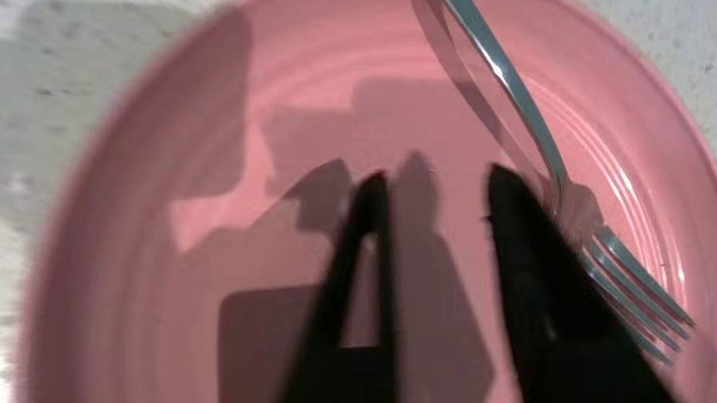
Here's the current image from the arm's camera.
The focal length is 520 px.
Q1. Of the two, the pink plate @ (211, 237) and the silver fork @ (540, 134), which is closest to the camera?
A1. The nearer one is the pink plate.

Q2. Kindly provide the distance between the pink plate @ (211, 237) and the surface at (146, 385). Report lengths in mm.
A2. Estimated: 36 mm.

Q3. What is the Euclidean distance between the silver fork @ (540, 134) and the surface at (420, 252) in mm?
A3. Around 52 mm, point to point.

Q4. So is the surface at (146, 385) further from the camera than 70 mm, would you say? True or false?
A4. True

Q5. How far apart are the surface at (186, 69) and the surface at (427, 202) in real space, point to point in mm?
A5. roughly 72 mm

